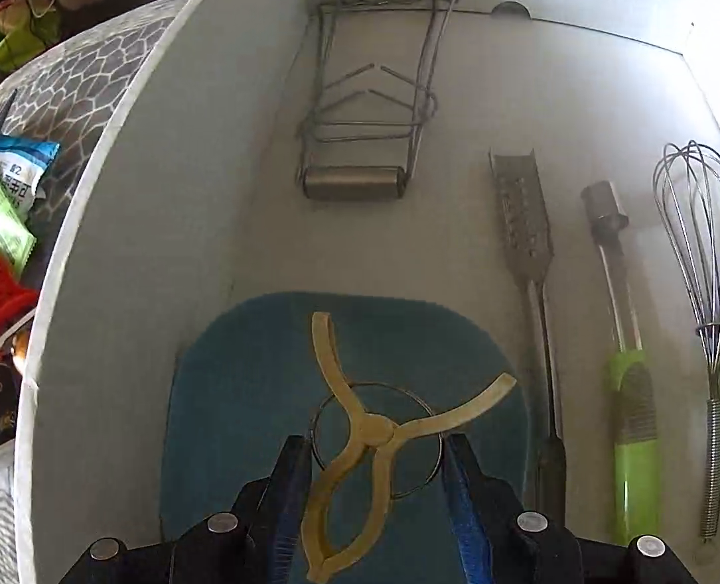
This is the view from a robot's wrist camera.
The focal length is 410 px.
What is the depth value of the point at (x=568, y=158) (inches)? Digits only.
7.5

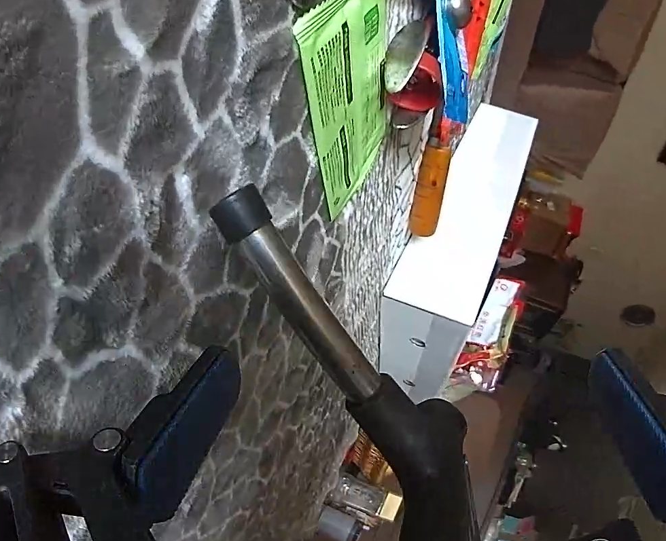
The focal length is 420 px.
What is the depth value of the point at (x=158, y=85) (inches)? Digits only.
3.4

